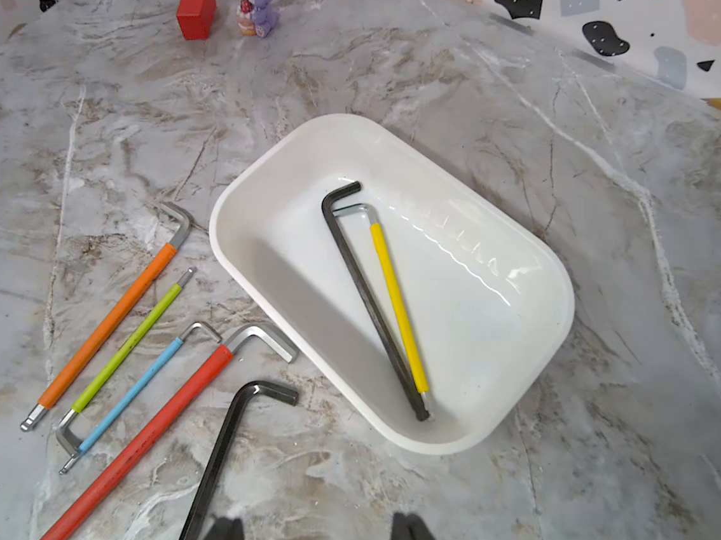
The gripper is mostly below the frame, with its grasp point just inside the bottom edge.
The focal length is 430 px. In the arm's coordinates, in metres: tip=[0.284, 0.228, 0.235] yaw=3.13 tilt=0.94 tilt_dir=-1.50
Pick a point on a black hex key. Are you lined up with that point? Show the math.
Black hex key: at (370, 298)
Spot straight below the gripper: (357, 532)
Gap right in the image ≈ 0.017 m
Gap up in the image ≈ 0.157 m
Image right, in the arm's axes = (cos(yaw), sin(yaw)) = (cos(3.13), sin(3.13)) = (-1.000, 0.012)
Image up, in the arm's axes = (-sin(yaw), cos(yaw)) = (-0.012, -1.000)
Move = gap right * image right + gap up * image up = 0.017 * (-1.000, 0.012) + 0.157 * (-0.012, -1.000) = (-0.019, -0.157) m
Goal = tip + move = (0.284, 0.228) + (-0.019, -0.157) = (0.265, 0.071) m
Distance to move = sqrt((-0.019)^2 + (-0.157)^2) = 0.158 m
Lined up (within 0.02 m)? 0.158 >= 0.02, so no
